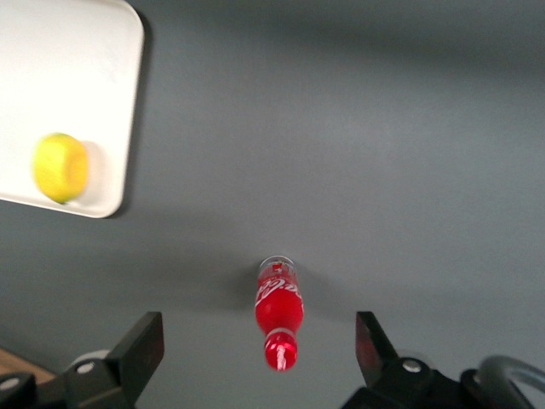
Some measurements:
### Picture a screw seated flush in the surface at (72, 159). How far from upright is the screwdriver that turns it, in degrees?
About 77 deg

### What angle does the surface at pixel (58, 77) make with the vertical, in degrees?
About 89 deg

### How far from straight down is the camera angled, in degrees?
About 9 deg

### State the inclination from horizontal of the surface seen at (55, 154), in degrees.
About 15 deg

